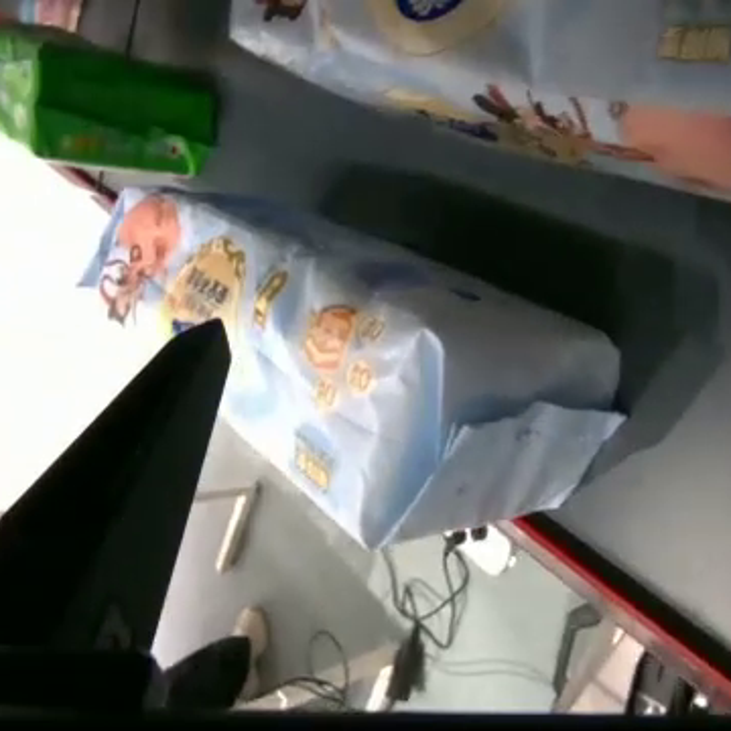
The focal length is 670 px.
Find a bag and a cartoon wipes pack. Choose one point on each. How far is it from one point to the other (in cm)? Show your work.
Bag: pixel (100, 110), depth ~ 39.6 cm
Cartoon wipes pack: pixel (421, 388), depth ~ 17.9 cm
Offset in the image plane ~ 24.7 cm
Depth offset = 39.6 - 17.9 = 21.7 cm
Distance = sqrt(offset in the image plane**2 + depth offset**2) = sqrt(24.7**2 + 21.7**2) = 32.9 cm
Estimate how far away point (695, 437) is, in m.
0.23
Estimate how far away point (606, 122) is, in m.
0.16
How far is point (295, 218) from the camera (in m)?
0.27
